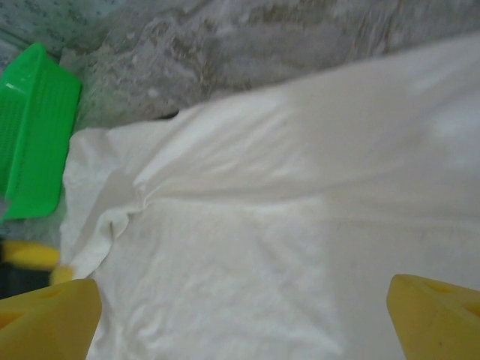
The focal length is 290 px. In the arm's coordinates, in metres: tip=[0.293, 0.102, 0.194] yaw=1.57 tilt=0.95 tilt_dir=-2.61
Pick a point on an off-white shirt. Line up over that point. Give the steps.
Off-white shirt: at (300, 225)
Where the gripper would land: (374, 282)
Offset right in the picture ≈ -0.058 m
Offset up in the picture ≈ 0.052 m
Picture right, in the arm's axes = (cos(yaw), sin(yaw)) = (cos(1.57), sin(1.57)) = (0.001, 1.000)
Picture up, in the arm's axes = (-sin(yaw), cos(yaw)) = (-1.000, 0.001)
Move = offset right · picture right + offset up · picture up = -0.058 · (0.001, 1.000) + 0.052 · (-1.000, 0.001) = (-0.052, -0.058) m
New position = tip + move = (0.293, 0.102) + (-0.052, -0.058) = (0.241, 0.044) m
Distance to move = √((-0.052)² + (-0.058)²) = 0.078 m
Already lined up (within 0.02 m)? 0.078 ≥ 0.02, so no
